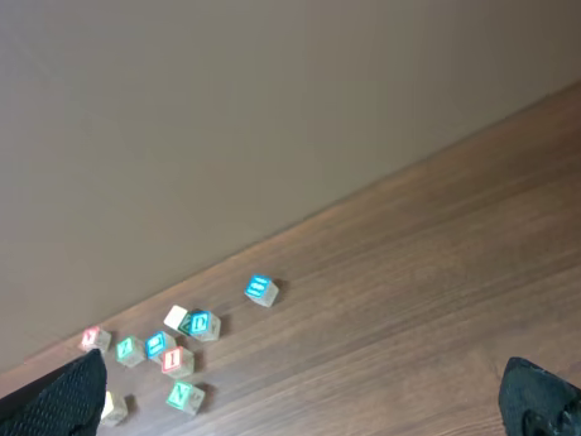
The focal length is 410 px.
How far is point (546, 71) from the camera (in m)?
0.578
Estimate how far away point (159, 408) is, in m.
0.546
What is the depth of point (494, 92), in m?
0.582
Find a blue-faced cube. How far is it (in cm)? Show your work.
Position in the image: (159, 341)
Endpoints: (148, 358), (168, 334)
Size in the image = √((168 − 148)² + (358 − 334)²) = 31 px
True size ≈ 4.2 cm
Depth = focal length × true size ÷ size in the image = 410 × 4.2 ÷ 31 = 55.5 cm
